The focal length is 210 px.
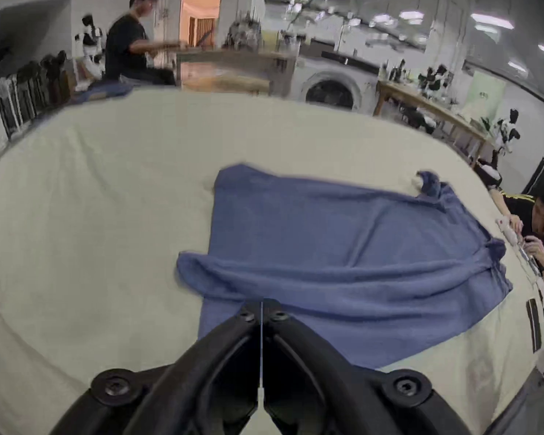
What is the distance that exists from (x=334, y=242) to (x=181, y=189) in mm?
237

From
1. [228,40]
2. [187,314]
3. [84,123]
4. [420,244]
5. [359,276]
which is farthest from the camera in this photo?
[228,40]

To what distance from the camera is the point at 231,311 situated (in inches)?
7.73

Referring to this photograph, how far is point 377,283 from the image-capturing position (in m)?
0.249

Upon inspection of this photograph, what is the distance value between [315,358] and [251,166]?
1.025ft

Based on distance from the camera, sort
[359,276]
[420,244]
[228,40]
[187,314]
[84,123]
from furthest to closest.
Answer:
1. [228,40]
2. [84,123]
3. [420,244]
4. [359,276]
5. [187,314]

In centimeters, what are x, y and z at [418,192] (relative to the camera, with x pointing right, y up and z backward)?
(36.0, 5.6, -43.1)

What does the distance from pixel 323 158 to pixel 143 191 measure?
36.6 centimetres

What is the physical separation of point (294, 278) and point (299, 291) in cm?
1.6

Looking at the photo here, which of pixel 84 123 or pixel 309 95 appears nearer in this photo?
pixel 84 123

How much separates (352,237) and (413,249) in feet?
0.404

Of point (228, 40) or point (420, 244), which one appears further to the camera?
point (228, 40)

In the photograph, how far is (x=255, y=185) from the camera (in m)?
0.329

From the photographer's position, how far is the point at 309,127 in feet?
1.875

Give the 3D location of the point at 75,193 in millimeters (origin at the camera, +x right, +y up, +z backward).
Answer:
(-319, 36, -237)

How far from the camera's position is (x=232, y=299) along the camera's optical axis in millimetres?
206

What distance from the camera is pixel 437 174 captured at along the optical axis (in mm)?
553

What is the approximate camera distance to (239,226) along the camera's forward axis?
0.271 metres

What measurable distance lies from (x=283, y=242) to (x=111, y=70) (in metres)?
1.654

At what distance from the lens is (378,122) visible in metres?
0.822

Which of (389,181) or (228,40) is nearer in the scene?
(389,181)

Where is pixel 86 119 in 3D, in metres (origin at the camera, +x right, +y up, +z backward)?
(-0.556, 0.292, -0.411)

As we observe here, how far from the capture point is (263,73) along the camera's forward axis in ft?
4.328
